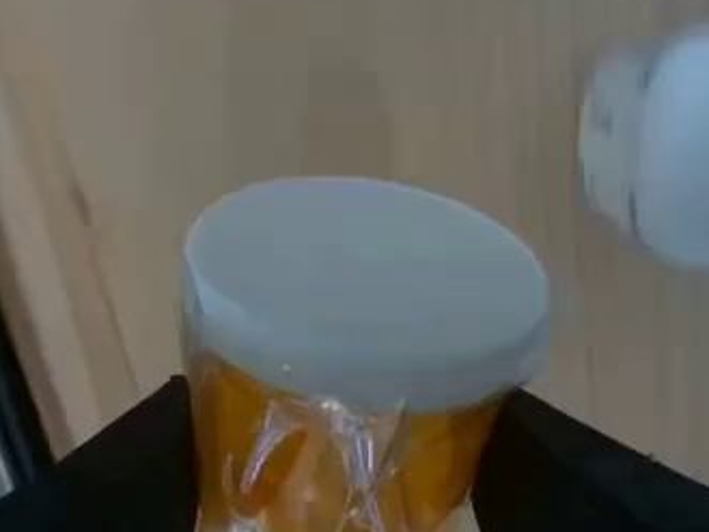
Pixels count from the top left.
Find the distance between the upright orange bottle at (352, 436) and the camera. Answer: The distance between the lens and the upright orange bottle at (352, 436) is 8.4 cm.
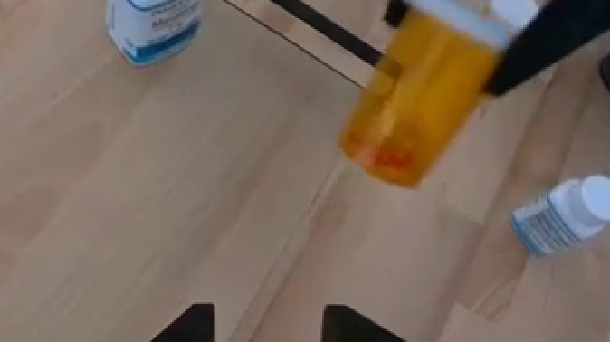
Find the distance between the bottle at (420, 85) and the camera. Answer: The distance between the lens and the bottle at (420, 85) is 22.0 cm.
